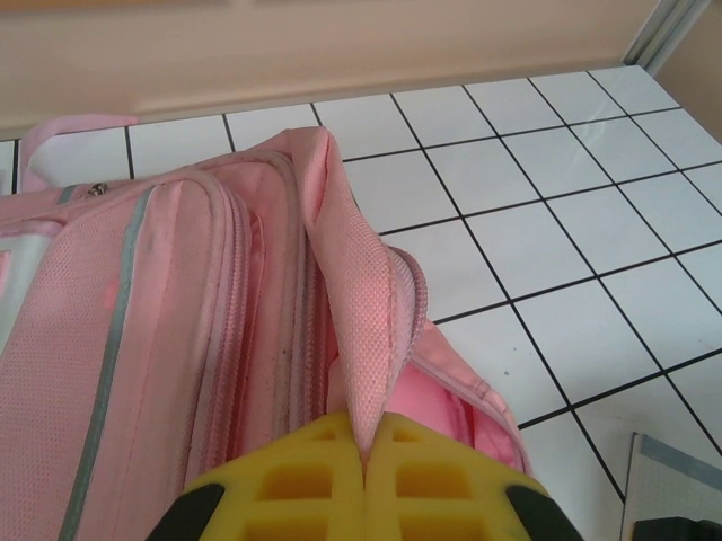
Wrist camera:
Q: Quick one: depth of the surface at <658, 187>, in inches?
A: 20.0 inches.
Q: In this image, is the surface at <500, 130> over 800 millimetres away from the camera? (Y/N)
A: N.
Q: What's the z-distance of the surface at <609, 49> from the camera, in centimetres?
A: 66.2 centimetres.
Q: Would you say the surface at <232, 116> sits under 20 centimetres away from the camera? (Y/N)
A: N.
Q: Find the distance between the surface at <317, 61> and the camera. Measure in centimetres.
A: 52.0 centimetres.
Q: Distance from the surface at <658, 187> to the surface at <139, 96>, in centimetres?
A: 59.0 centimetres.
